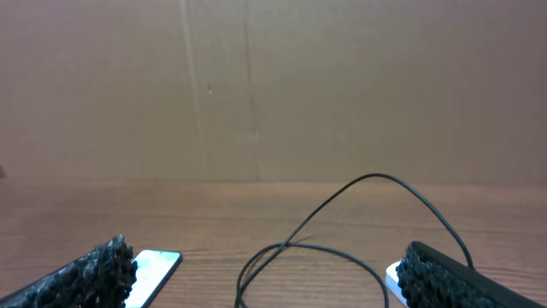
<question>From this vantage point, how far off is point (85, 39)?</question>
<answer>65.6 centimeters</answer>
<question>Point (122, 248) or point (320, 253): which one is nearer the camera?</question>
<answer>Point (122, 248)</answer>
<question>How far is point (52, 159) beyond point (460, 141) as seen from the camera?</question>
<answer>23.1 centimeters</answer>
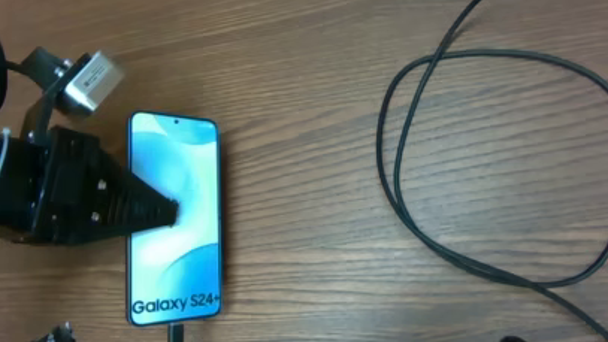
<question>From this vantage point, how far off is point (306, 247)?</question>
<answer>40.8 centimeters</answer>
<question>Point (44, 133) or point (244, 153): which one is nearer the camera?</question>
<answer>Point (44, 133)</answer>
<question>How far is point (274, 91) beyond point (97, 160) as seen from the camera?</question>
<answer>13.9 centimeters</answer>
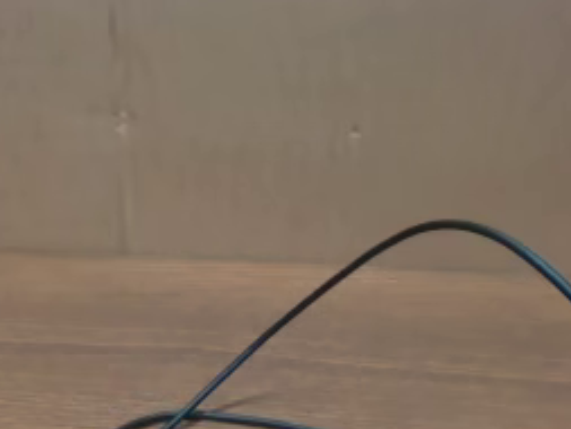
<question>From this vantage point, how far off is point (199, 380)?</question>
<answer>45.9 centimeters</answer>
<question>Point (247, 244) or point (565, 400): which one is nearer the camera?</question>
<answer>Point (565, 400)</answer>
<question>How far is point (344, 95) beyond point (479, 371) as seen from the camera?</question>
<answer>11.5 centimeters</answer>
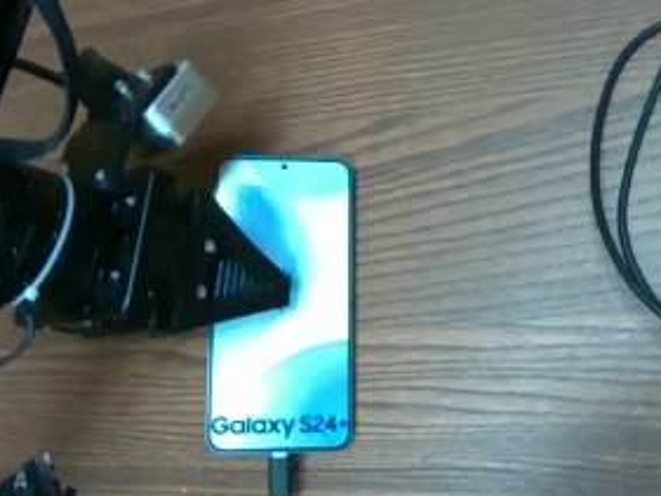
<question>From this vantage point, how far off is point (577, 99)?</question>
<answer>39.4 centimeters</answer>
